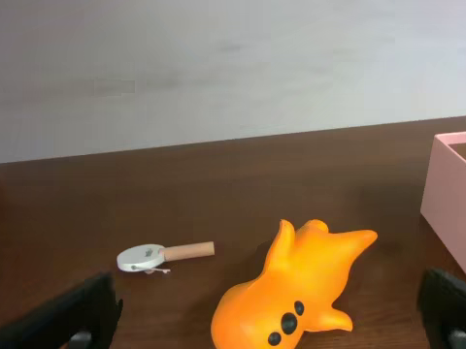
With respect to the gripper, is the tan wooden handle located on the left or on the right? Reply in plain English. That's left.
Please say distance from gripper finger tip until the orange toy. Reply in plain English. 13.1 centimetres.
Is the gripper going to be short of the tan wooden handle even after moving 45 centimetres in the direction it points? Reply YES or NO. NO
